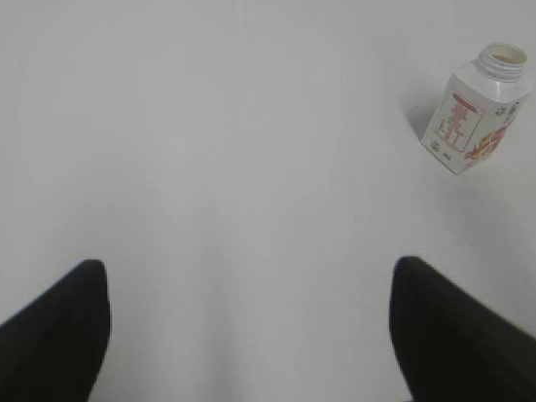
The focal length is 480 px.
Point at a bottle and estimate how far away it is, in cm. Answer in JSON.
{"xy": [486, 91], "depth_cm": 37.2}
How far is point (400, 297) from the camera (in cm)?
11.2
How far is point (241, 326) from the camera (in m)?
0.34
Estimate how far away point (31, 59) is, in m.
0.55
